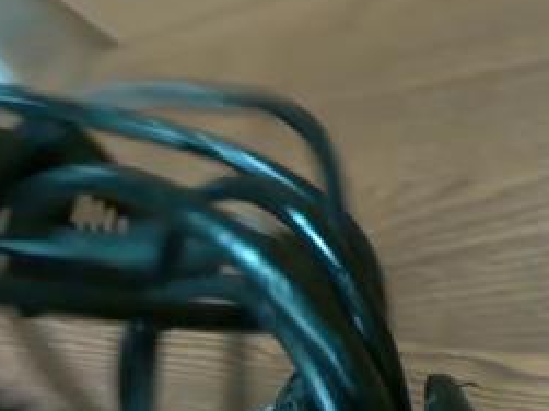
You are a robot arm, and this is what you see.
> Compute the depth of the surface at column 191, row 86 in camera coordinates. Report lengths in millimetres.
819 millimetres.
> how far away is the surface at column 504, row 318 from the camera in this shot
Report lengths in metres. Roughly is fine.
0.42 metres.
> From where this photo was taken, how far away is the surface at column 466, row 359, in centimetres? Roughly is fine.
43 centimetres.
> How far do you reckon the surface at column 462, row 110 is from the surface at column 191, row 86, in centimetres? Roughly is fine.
39 centimetres.
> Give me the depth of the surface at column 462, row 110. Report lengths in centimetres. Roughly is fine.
52 centimetres.
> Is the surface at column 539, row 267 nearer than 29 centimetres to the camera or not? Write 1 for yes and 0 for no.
0
